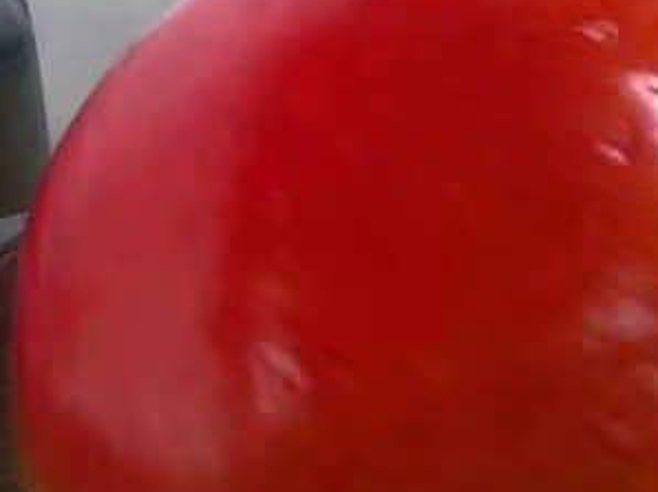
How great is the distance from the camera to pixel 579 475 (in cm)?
5.7

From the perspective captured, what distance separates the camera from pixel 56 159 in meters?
0.072

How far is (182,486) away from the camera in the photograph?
0.202ft

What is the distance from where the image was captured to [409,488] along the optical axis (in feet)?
0.187

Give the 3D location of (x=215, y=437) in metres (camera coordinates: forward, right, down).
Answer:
(0.060, -0.008, 0.013)

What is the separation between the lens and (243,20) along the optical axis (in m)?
0.064

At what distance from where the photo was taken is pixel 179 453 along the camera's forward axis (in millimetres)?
61

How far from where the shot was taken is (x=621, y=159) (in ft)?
0.190

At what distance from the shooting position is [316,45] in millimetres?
61

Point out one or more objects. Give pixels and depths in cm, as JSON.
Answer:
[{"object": "fruit", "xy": [455, 296], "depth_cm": 5.7}]

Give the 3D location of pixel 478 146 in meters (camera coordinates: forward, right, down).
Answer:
(0.058, 0.010, -0.007)

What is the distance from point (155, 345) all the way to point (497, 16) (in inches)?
1.31

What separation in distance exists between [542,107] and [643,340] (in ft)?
0.055
